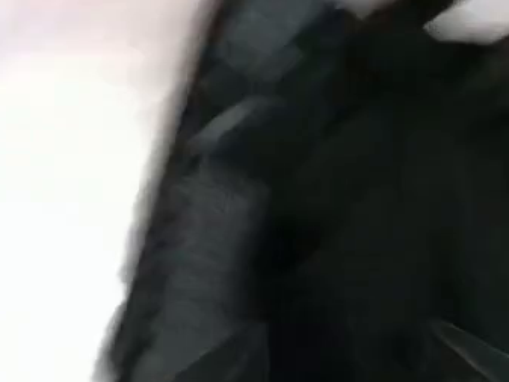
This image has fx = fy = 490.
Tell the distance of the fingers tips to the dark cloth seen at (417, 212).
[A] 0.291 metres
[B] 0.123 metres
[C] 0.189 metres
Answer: [B] 0.123 metres
